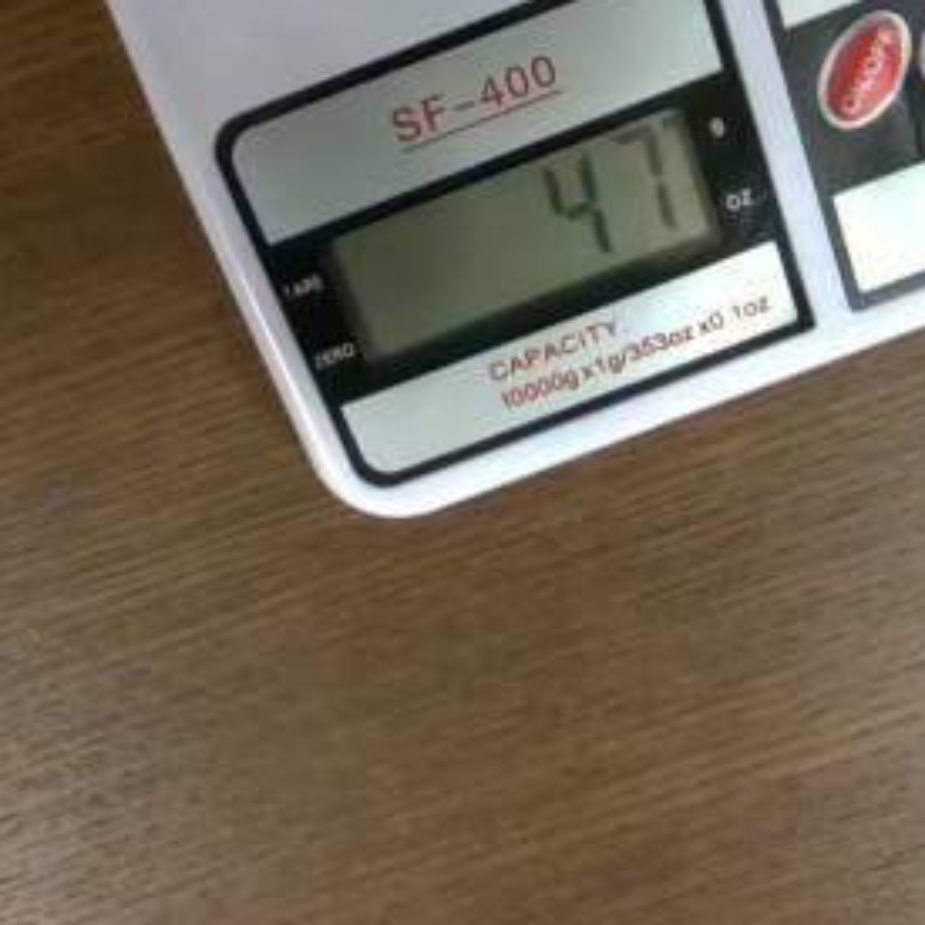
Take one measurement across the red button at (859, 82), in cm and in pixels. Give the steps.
Real size: about 1.6 cm
Edge pixels: (837, 127), (893, 15)
Size in the image = sqrt((893 - 837)^2 + (127 - 15)^2) = 125 px
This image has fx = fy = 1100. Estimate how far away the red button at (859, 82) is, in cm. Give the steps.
Distance = focal length * real size / size in the image = 1100 * 1.6 / 125 = 14.1 cm
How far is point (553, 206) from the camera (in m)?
0.150
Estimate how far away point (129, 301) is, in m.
0.170
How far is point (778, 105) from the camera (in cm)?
14.8
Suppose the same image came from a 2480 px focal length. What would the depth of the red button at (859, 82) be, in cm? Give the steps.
Distance = focal length * real size / size in the image = 2480 * 1.6 / 125 = 31.7 cm
